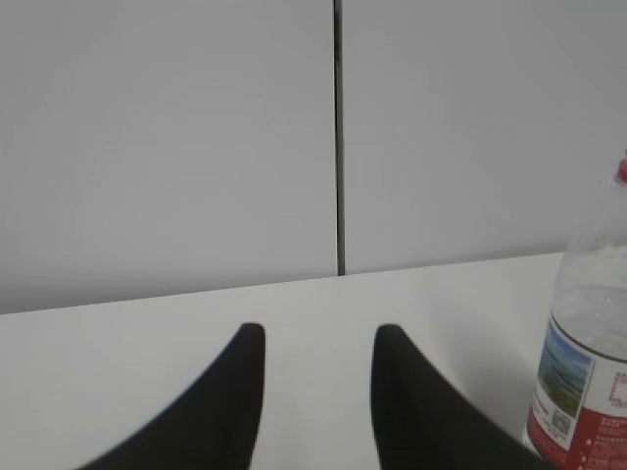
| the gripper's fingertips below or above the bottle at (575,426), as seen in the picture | Above. |
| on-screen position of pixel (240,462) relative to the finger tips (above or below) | Below. |
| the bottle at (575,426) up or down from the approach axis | Down. |
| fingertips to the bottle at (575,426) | 199 millimetres. |
